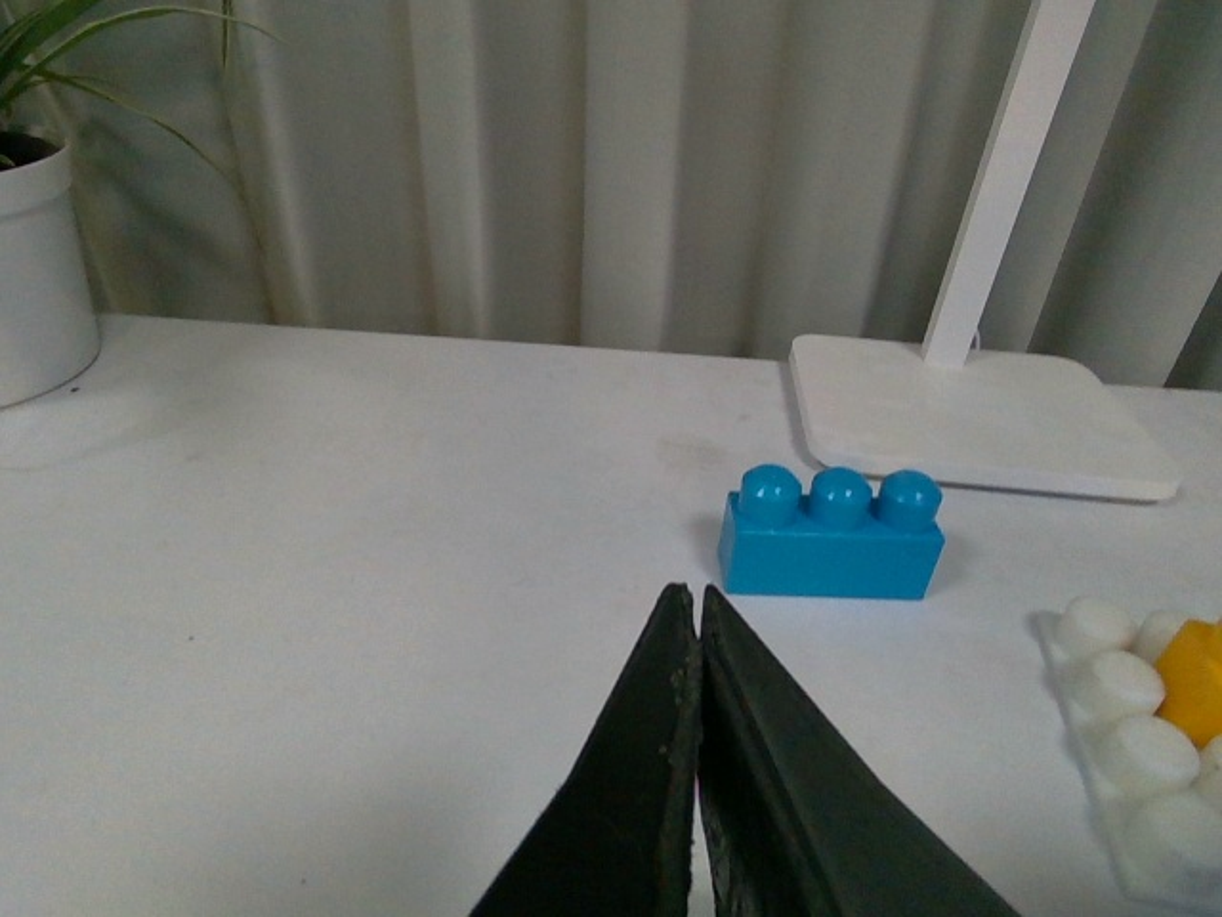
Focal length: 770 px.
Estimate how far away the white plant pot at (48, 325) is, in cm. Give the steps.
True span ≈ 14.0 cm
Edge pixels: (49, 157), (49, 390)
Span in the image = 390 − 157 = 233 px
Depth = focal length × true span / span in the image = 770 × 14.0 / 233 = 46.3 cm
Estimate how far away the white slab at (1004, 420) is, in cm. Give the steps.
True span ≈ 21.7 cm
Edge pixels: (798, 401), (1144, 433)
Span in the image = √((1144 − 798)² + (433 − 401)²) = 347 px
Depth = focal length × true span / span in the image = 770 × 21.7 / 347 = 48.2 cm
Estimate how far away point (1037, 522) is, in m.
0.419
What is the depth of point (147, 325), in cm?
56.4
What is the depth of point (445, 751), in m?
0.283
